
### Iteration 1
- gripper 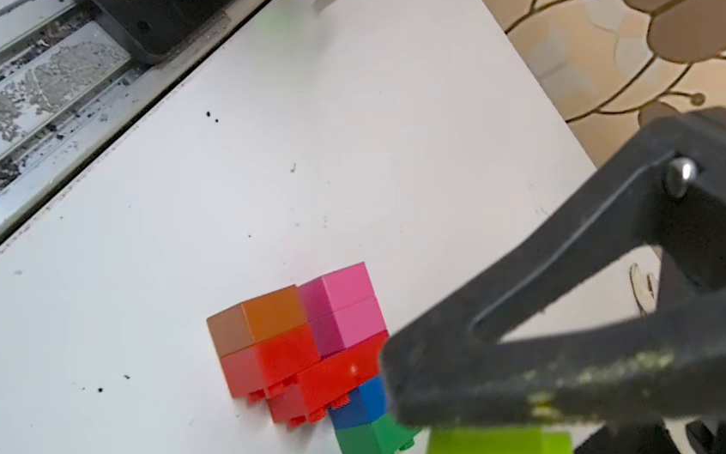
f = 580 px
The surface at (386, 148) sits 0.44 metres from the camera.
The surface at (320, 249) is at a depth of 0.37 metres.
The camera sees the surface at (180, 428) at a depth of 0.29 metres.

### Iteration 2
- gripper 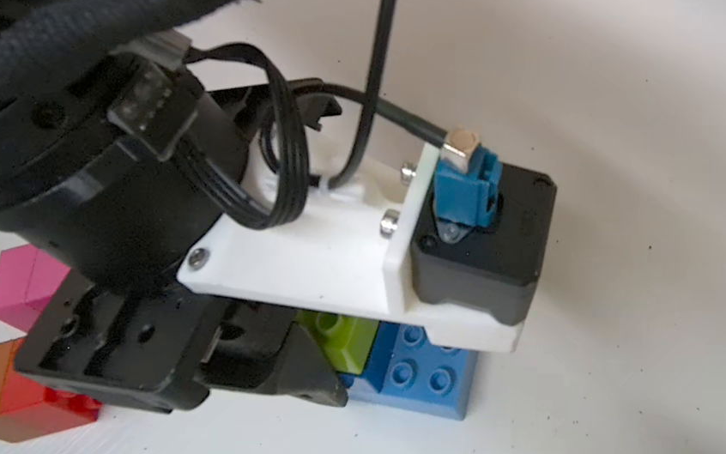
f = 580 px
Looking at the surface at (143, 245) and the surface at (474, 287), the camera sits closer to the surface at (474, 287).
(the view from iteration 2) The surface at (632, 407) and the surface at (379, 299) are 0.14 metres apart.
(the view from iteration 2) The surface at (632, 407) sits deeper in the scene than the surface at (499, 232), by 0.08 metres.
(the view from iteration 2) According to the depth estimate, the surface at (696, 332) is 0.22 metres from the camera.
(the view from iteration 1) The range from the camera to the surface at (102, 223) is 0.30 metres.
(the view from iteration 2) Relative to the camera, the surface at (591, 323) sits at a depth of 0.24 metres.
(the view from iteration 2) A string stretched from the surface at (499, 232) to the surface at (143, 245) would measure 0.09 metres.
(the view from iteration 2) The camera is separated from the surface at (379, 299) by 0.15 metres.
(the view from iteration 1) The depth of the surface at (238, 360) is 0.30 metres.
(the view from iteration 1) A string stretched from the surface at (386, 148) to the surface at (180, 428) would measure 0.23 metres.
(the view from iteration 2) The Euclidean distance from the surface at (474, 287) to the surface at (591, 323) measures 0.13 metres.
